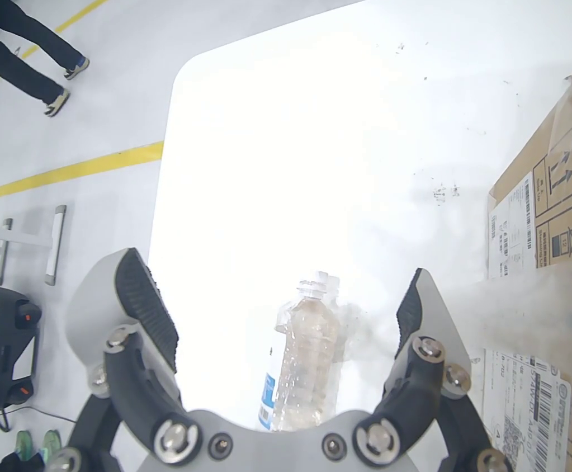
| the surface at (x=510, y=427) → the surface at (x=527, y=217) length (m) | 0.143 |
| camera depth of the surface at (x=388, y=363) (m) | 0.265 |
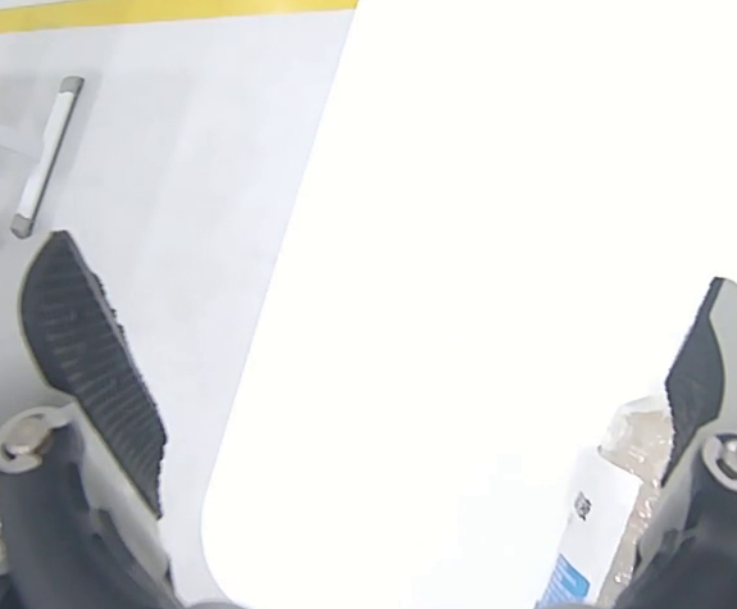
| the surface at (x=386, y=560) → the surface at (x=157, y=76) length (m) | 1.518 |
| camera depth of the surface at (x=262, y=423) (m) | 0.410 |
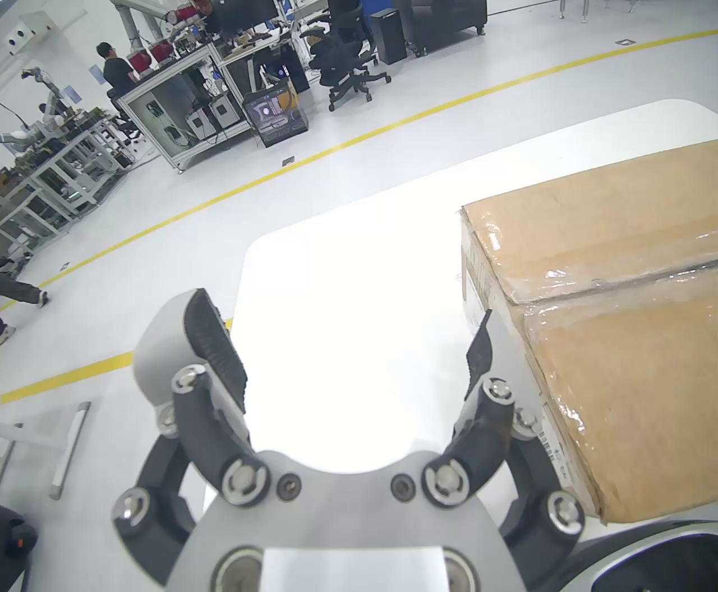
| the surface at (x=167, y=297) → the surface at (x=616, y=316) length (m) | 2.064 |
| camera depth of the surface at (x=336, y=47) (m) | 2.292 |
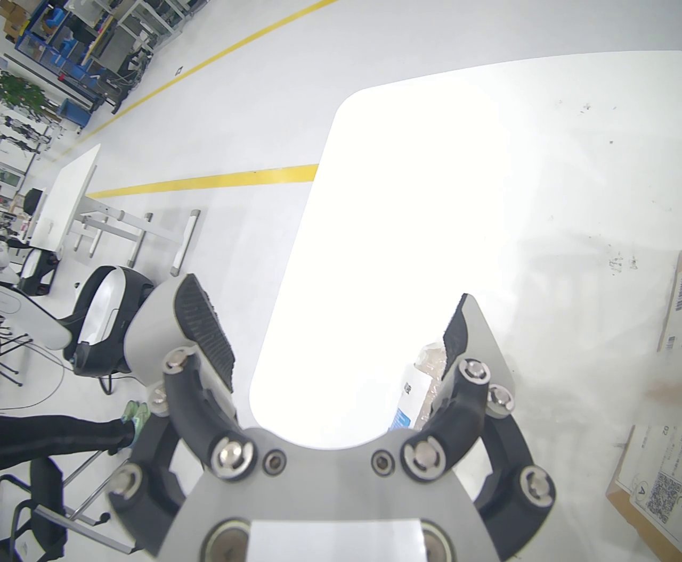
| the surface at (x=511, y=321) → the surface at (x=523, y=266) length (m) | 0.062 |
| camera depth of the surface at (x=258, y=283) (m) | 1.300 |
